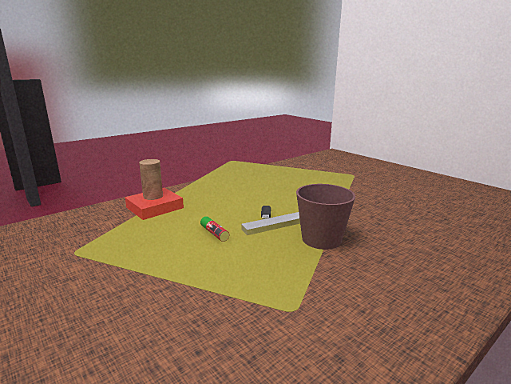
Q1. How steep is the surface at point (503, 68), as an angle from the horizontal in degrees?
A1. 90 degrees

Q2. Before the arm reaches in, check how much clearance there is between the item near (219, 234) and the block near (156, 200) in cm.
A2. 8.9 centimeters

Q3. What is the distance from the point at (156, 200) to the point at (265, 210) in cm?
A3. 20.1 centimeters

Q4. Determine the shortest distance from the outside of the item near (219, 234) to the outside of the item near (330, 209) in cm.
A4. 11.2 centimeters

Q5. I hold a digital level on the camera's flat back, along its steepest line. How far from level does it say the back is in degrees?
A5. 69 degrees

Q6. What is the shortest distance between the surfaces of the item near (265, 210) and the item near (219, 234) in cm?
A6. 8.3 centimeters

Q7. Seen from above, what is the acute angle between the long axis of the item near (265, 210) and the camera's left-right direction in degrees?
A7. 87 degrees

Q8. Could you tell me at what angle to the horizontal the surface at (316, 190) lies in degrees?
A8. 80 degrees

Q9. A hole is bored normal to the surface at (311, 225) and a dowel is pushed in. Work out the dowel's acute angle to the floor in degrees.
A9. 10 degrees

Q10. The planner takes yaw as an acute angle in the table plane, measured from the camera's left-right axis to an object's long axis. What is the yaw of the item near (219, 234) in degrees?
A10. 55 degrees

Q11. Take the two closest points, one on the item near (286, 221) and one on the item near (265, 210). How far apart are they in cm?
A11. 0.9 centimeters

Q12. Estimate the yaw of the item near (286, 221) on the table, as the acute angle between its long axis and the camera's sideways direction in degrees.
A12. 26 degrees

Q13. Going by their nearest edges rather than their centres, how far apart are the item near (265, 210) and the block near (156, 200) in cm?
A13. 14.9 centimeters

